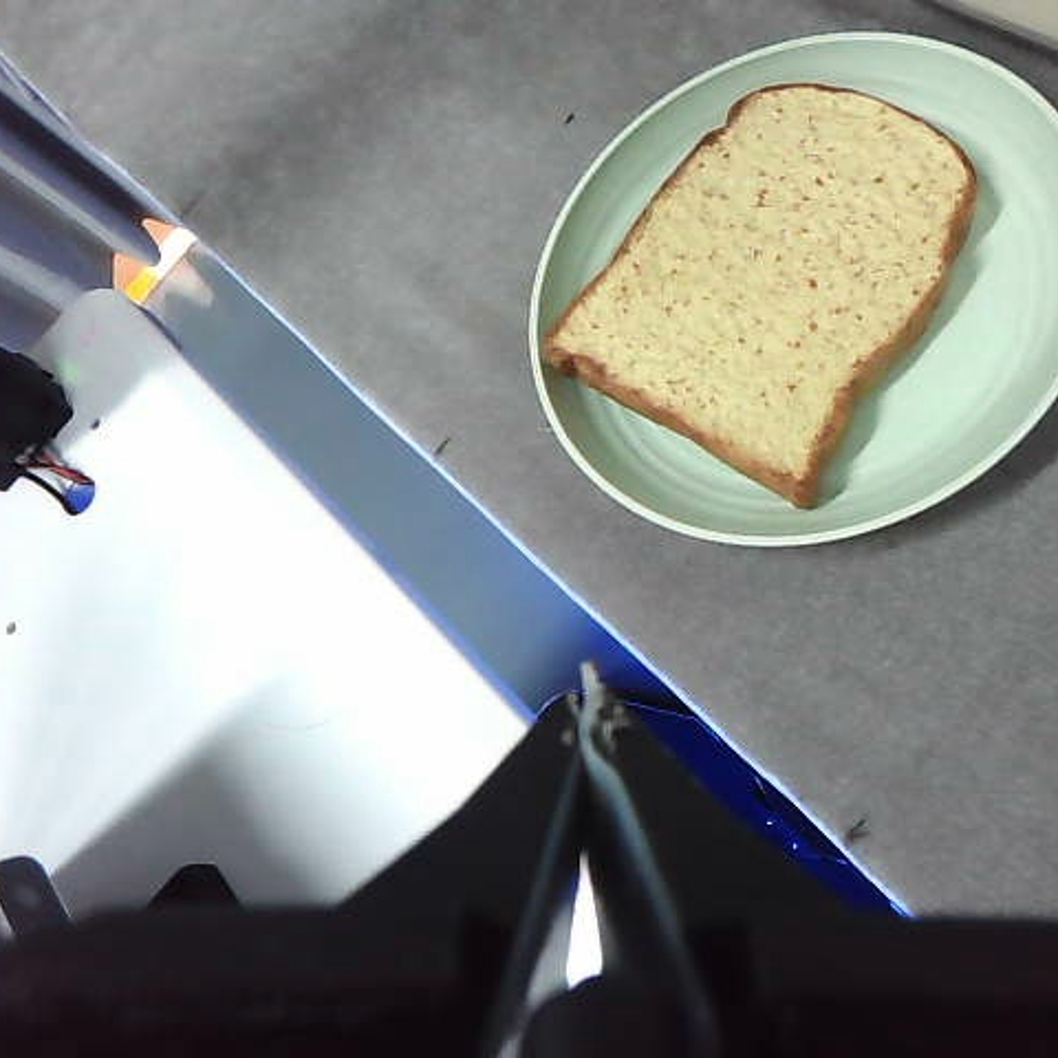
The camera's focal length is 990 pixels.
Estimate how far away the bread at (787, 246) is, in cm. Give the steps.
True span ≈ 14.3 cm
Opposite edges: (673, 429), (879, 100)
Apparent span = √((879 − 673)² + (429 − 100)²) = 388 px
Depth = focal length × true span ÷ apparent span = 990 × 14.3 ÷ 388 = 36.5 cm
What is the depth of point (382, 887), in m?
0.08
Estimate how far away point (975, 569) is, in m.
0.32
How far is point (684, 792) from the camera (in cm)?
10.0
